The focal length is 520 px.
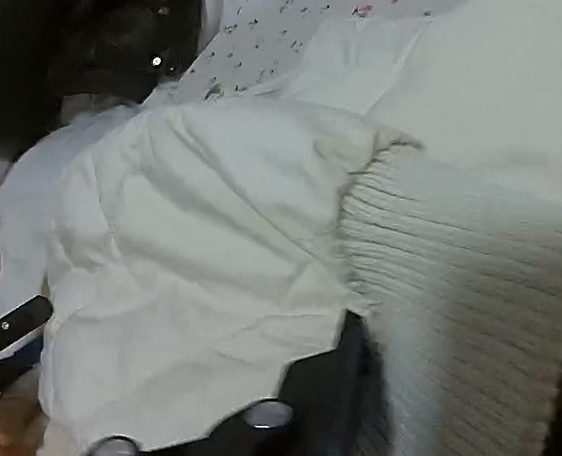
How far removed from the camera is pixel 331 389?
94mm

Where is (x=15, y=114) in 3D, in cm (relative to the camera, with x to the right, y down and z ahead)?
(-42.2, -15.8, 71.8)

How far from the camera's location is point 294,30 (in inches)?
16.14

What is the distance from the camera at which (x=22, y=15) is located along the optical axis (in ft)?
1.990

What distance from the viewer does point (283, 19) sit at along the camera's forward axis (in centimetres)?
44.1

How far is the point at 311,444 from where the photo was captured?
0.268 ft

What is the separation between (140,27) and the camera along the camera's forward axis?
625mm

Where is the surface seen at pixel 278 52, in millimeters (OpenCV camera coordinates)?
(-6, -141, 409)

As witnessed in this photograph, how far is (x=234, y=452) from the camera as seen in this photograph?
7.7cm

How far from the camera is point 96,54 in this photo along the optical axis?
65.8 centimetres

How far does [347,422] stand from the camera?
0.282ft
